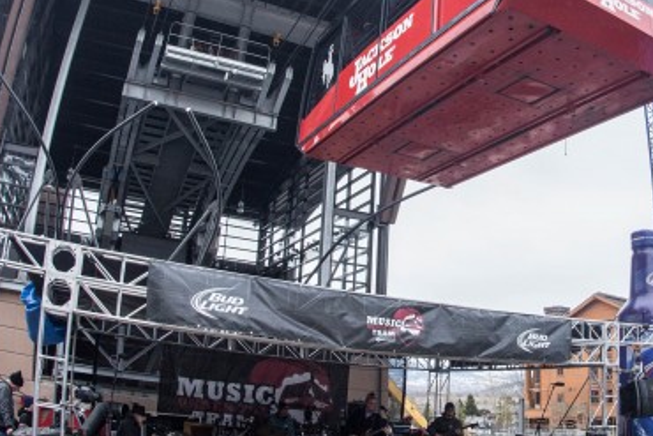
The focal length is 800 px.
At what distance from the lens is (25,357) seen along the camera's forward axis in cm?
2059

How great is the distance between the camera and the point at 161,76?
827 inches

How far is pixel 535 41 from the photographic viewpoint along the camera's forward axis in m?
8.89

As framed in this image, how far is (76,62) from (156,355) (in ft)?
31.1

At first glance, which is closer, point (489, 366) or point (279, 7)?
point (489, 366)

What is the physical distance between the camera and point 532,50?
904 centimetres

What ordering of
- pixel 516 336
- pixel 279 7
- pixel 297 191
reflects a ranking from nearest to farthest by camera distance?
pixel 516 336, pixel 279 7, pixel 297 191

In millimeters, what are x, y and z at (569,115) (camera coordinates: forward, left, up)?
(10785, -3398, 1445)

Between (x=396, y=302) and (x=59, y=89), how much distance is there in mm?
13354

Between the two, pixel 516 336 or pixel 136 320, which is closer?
pixel 136 320

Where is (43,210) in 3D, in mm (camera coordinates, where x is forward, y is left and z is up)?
(29086, 9453, 266)

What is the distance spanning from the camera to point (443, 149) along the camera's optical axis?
1231 cm

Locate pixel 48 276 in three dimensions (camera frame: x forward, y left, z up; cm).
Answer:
(1039, 331, -70)

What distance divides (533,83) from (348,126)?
3063 mm

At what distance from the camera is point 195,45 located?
2192 centimetres

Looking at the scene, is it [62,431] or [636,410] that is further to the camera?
[636,410]

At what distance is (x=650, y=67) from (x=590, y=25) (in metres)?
1.22

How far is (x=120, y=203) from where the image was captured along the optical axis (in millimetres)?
22749

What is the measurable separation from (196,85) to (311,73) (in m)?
7.75

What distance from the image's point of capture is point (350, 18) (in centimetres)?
1236

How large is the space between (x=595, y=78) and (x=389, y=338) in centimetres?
492

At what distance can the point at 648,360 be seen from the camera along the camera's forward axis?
15376 mm

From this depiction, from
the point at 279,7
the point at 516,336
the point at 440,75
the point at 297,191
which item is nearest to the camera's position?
the point at 440,75
